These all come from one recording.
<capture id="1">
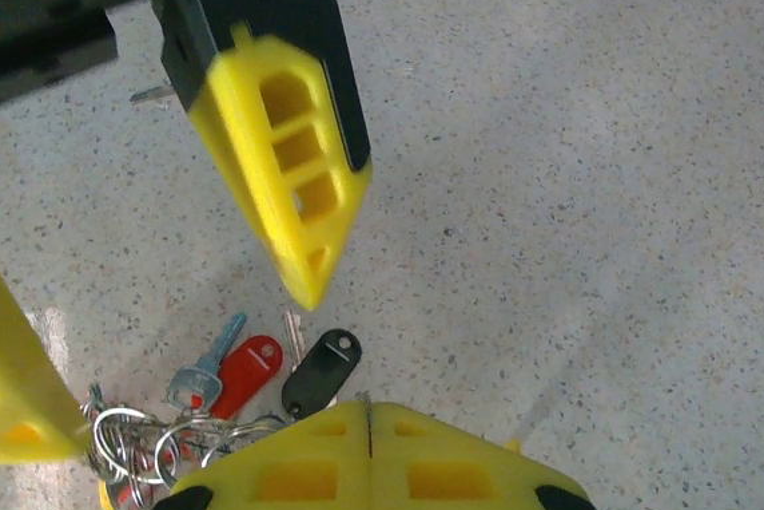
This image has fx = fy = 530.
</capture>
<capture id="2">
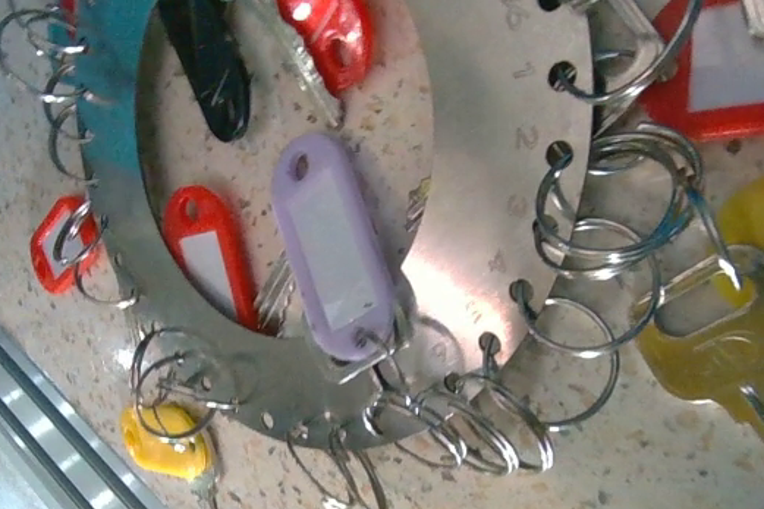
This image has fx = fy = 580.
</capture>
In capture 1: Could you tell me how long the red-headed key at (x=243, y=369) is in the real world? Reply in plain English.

About 3.9 cm, I think.

